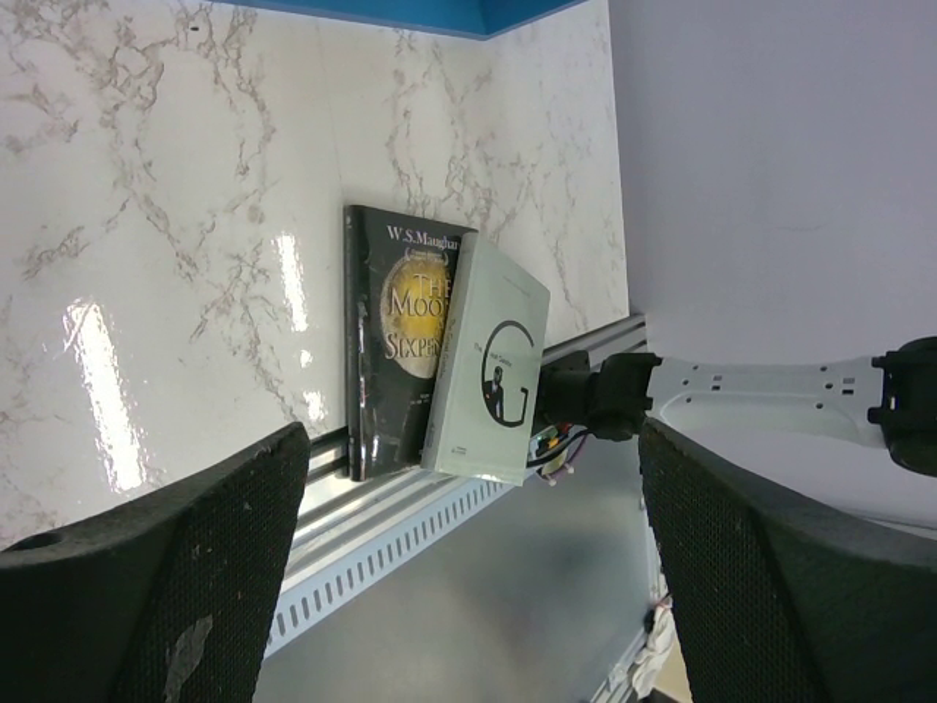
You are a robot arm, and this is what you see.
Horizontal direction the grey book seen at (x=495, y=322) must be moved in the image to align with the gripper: left.
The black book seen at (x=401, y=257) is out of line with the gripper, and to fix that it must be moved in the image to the right.
